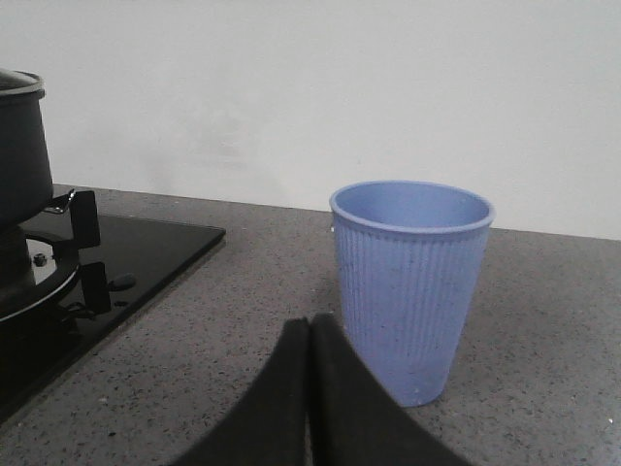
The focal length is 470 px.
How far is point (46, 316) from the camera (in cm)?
32.4
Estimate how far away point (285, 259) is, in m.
0.434
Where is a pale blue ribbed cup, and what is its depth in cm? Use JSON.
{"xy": [410, 238], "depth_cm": 20.7}
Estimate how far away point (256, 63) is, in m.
0.523
